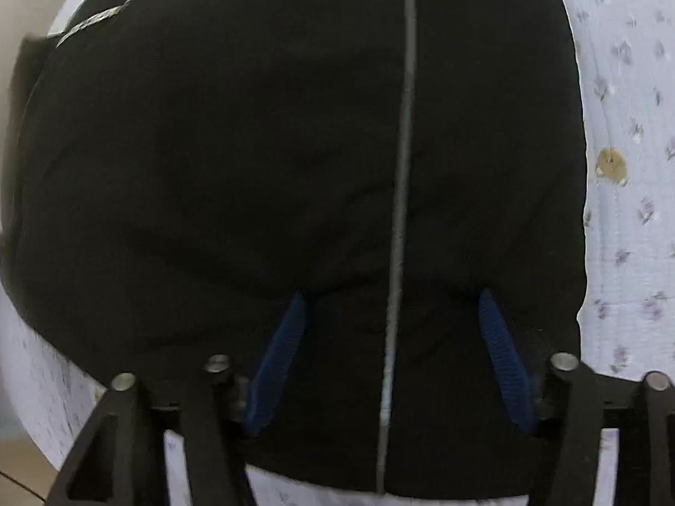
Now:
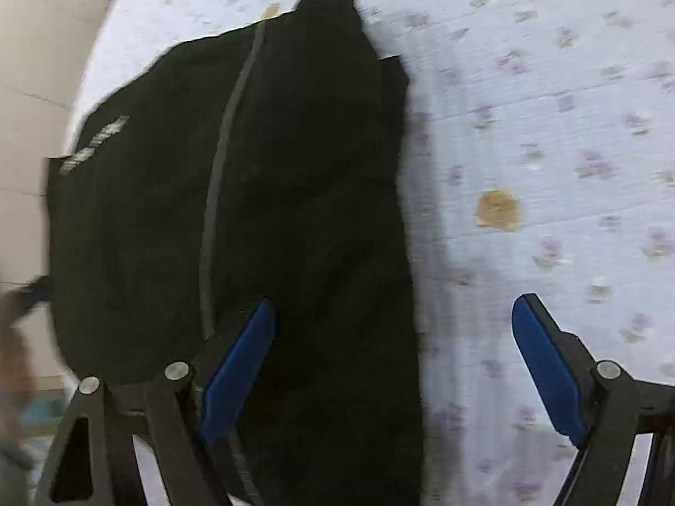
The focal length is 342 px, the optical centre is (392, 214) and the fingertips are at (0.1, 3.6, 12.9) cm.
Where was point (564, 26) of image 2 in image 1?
[657, 42]
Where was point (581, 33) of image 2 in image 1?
[667, 51]
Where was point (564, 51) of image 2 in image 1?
[656, 59]
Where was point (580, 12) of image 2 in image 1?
[667, 36]
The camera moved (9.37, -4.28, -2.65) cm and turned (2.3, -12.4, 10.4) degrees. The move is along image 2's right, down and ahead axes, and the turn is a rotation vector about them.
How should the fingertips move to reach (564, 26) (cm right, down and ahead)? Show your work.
Same point in image 1: (657, 42)
Lens distortion: too large to triangulate
Estimated depth: about 15.1 cm
Right of the camera: about 9.5 cm
Down from the camera: about -10.4 cm
Offset = (right, down, depth) - fingertips = (9.5, -10.4, 15.1) - (0.1, 3.6, 12.9) = (9.4, -14.0, 2.2) cm
If I closed now, would that point be between the fingertips? no
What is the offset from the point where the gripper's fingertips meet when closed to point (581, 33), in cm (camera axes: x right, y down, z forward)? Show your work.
Same point in image 1: (667, 51)
Lens distortion: too large to triangulate
Estimated depth: about 14.7 cm
Right of the camera: about 10.3 cm
Down from the camera: about -9.9 cm
Offset = (right, down, depth) - fingertips = (10.3, -9.9, 14.7) - (0.1, 3.6, 12.9) = (10.2, -13.5, 1.8) cm
If I closed now, would that point be between the fingertips? no
